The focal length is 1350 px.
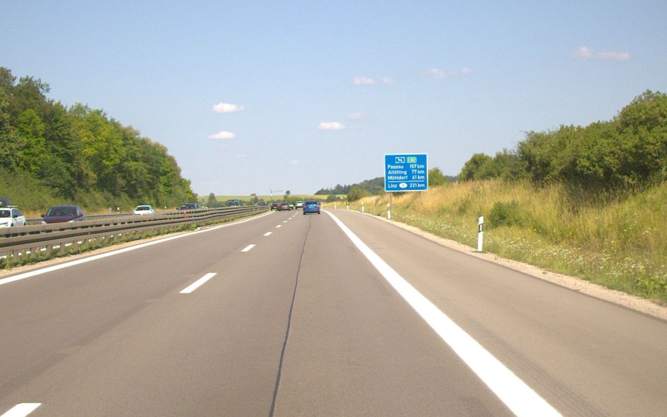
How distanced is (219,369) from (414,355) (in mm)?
2098

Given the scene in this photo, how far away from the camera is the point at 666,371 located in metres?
12.1

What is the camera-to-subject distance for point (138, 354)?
42.4ft

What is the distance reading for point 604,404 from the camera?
10105 mm

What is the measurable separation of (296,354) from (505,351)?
211 cm

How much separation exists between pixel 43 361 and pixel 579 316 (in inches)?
307

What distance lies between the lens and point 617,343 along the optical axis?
14.3 meters

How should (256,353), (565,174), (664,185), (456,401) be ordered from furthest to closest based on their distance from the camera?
(565,174) → (664,185) → (256,353) → (456,401)

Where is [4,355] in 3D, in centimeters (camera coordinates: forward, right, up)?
(1305, -319, -141)

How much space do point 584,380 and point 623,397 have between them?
36.6 inches

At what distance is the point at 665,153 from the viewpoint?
38424 mm

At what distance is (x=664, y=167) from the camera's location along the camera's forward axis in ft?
128

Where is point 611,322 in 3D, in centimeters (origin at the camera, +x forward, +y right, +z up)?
(1677, 346, -141)

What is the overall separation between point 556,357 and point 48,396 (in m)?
5.20

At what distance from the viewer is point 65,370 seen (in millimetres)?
11831

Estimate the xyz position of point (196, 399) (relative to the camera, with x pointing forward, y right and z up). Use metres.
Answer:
(10.10, -1.03, -1.42)

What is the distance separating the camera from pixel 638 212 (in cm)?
3594

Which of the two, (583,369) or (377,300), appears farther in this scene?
(377,300)

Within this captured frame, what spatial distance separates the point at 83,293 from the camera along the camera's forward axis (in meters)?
21.4

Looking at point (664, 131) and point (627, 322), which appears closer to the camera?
point (627, 322)

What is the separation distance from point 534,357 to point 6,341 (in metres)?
5.55

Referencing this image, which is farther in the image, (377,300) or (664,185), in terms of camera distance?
(664,185)

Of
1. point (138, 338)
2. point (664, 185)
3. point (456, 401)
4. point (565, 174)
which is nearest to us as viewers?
point (456, 401)
